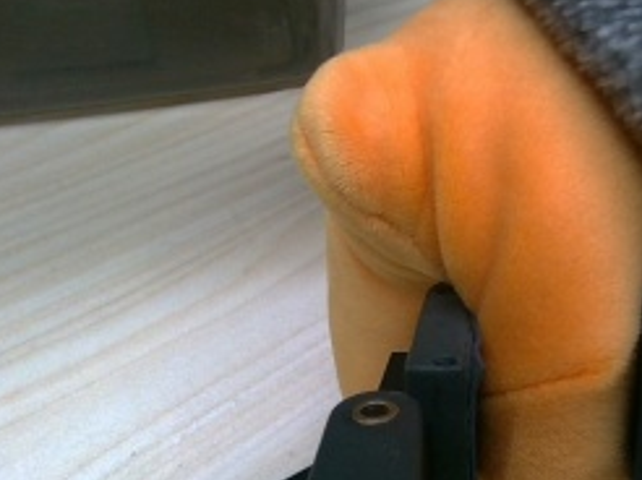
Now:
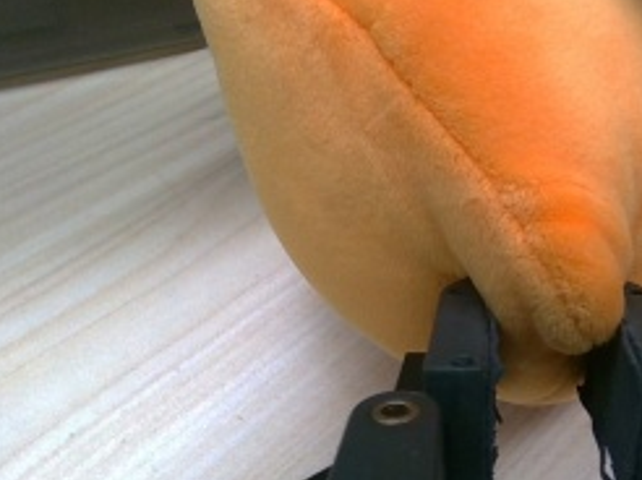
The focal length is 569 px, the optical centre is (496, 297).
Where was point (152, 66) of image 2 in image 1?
[232, 103]
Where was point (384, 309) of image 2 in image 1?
hidden
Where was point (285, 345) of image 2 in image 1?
[338, 385]
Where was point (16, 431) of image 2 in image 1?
[83, 445]
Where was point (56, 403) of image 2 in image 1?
[121, 421]
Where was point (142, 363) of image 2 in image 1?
[203, 390]
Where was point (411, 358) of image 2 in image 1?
on the gripper
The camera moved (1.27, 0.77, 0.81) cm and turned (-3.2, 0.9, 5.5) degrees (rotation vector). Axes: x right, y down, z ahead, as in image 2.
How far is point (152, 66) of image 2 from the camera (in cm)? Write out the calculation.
Same point in image 1: (232, 103)
Lens distortion: small
Without the rotation = (232, 103) rotated by (3.2, -0.9, -5.5) degrees = (196, 93)
Shift in x = 196 − 152 = 44 px
Pixels from centre = 196 − 496 = -300 px
Depth = (focal length × move right − pixels from centre × move ahead) / shift = (569 × 1.27 − (-300) × 0.81) / 44 = (722.63 − (-243)) / 44 = 965.63 / 44 = 21.9 cm
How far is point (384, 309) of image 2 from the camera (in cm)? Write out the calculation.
Same point in image 1: hidden, so can't triangulate
Depth ≈ 11.2 cm
